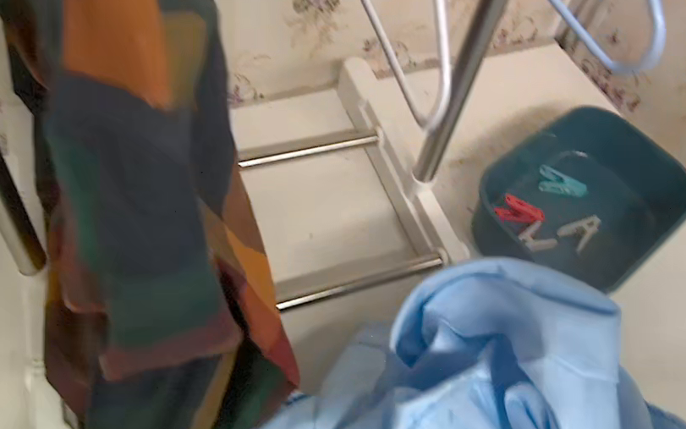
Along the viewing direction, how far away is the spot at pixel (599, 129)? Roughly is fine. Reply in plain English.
The z-distance from the camera to the spot at pixel (599, 129) is 0.68 meters.

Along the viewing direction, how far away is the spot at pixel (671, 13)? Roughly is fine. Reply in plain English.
The z-distance from the camera to the spot at pixel (671, 13) is 0.77 meters.

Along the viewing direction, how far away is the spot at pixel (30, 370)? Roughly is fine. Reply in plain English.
The z-distance from the camera to the spot at pixel (30, 370) is 0.43 meters.

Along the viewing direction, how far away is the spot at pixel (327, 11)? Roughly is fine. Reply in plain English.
The z-distance from the camera to the spot at pixel (327, 11) is 0.66 meters.

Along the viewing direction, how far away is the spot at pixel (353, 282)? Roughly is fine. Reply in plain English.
The z-distance from the camera to the spot at pixel (353, 282) is 0.55 meters.

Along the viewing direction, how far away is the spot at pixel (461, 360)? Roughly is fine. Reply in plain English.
The z-distance from the camera to the spot at pixel (461, 360) is 0.37 meters.

